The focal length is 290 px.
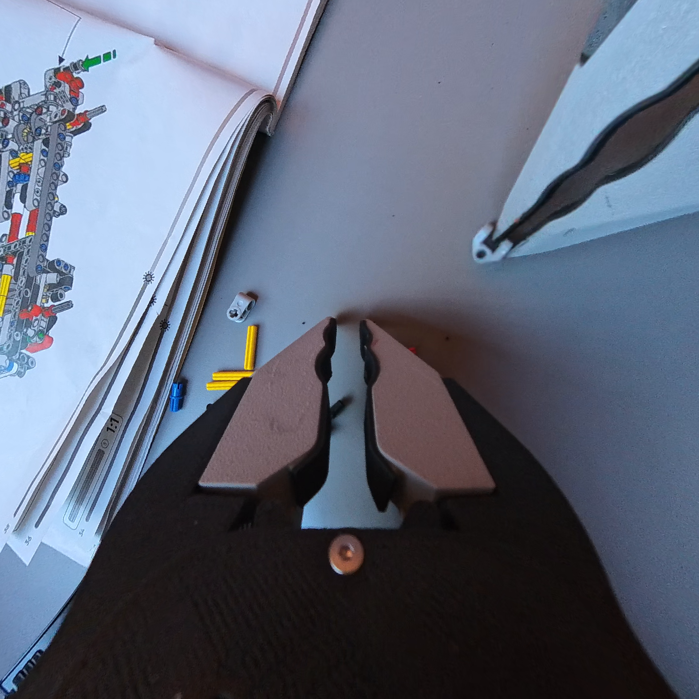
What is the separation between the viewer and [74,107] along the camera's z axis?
0.483ft

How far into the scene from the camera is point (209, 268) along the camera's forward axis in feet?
0.49

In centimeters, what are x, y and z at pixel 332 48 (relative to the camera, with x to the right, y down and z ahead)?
(-0.9, -16.1, 15.7)

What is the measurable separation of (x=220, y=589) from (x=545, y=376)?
15.9 centimetres

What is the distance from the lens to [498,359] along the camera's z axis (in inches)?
5.91

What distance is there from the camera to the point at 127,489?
0.16m

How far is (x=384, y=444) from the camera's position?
0.07 metres

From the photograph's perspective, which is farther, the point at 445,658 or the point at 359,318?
the point at 359,318

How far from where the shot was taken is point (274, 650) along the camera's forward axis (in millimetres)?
40

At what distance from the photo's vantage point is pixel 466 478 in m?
0.07

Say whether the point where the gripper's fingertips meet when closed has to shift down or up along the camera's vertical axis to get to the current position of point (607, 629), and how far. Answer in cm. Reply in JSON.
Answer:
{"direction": "down", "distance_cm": 5.8}

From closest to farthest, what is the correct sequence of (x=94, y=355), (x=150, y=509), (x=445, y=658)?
(x=445, y=658)
(x=150, y=509)
(x=94, y=355)

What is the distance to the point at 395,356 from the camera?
0.344 feet

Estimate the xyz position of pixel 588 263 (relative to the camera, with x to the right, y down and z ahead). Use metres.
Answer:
(0.120, -0.043, 0.147)

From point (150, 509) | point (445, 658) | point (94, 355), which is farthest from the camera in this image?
point (94, 355)

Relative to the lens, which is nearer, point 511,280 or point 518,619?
point 518,619

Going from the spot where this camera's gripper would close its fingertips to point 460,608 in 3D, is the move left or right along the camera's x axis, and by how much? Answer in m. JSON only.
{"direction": "right", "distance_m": 0.017}

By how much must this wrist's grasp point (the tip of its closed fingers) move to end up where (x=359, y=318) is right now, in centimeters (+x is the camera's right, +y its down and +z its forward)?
(0.6, -0.2, 0.3)

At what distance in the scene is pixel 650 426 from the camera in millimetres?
145

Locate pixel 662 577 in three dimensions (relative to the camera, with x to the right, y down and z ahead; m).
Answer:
(0.153, 0.112, 0.143)

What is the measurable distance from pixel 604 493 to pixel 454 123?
20.3 cm

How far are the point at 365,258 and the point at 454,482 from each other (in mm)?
120

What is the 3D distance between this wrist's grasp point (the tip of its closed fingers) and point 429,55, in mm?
145

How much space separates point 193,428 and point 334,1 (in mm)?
225

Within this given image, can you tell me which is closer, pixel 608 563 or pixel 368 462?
pixel 368 462

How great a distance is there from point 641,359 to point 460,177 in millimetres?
128

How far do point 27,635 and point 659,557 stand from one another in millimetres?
338
